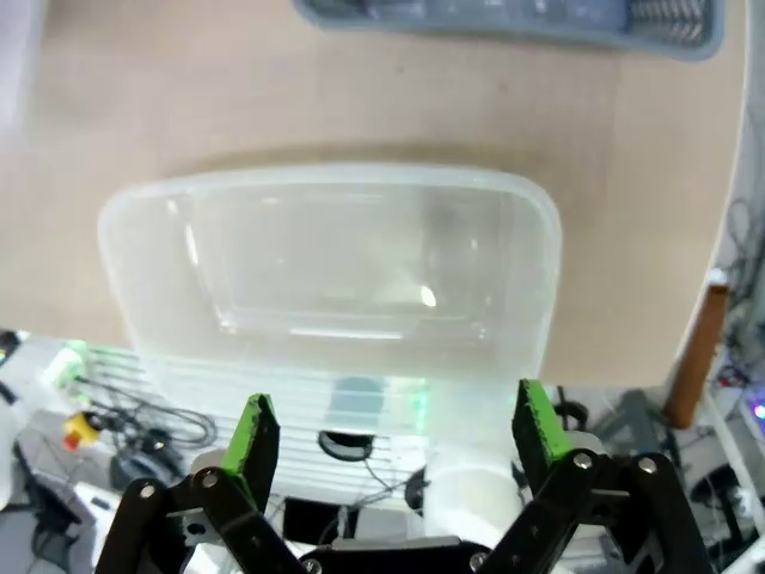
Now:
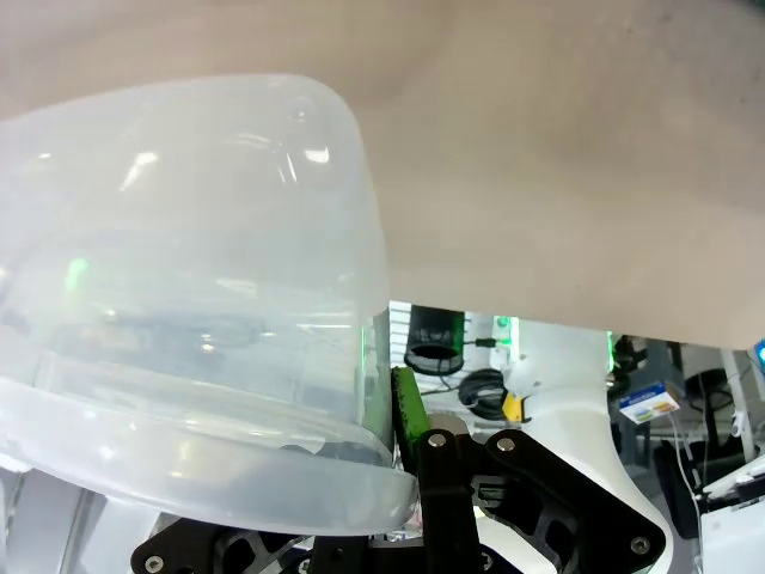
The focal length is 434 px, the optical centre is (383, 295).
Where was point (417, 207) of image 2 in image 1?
[263, 271]
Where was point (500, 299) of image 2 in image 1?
[356, 355]
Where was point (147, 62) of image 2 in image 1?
[91, 173]
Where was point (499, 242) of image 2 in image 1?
[332, 295]
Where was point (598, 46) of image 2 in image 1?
[350, 112]
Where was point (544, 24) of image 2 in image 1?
[308, 108]
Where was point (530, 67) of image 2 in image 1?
[307, 143]
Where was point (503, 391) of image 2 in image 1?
hidden
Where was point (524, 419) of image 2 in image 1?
[424, 484]
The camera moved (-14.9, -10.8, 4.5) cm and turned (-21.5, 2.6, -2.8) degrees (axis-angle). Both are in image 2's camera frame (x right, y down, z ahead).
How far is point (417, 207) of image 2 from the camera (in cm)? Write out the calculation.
Same point in image 1: (263, 271)
Lens distortion: small
With the camera's turn undone = (263, 271) rotated by (21.5, -2.6, 2.8) degrees = (234, 87)
Disparity in x = 234 - 417 = -183 px
Pixels from centre = 234 - 383 = -149 px
Depth = (focal length * move right - pixels from centre * move ahead) / disparity = (434 * (-14.9) - (-149) * 4.5) / (-183) = (-6466.6 - (-670.5)) / (-183) = -5796.1 / (-183) = 31.7 cm
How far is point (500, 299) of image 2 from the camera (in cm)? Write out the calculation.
Same point in image 1: (356, 355)
Lens distortion: small
With the camera's turn undone = (356, 355) rotated by (21.5, -2.6, 2.8) degrees = (336, 188)
Disparity in x = 336 - 500 = -164 px
Pixels from centre = 336 - 383 = -47 px
Depth = (focal length * move right - pixels from centre * move ahead) / disparity = (434 * (-14.9) - (-47) * 4.5) / (-164) = (-6466.6 - (-211.5)) / (-164) = -6255.1 / (-164) = 38.1 cm
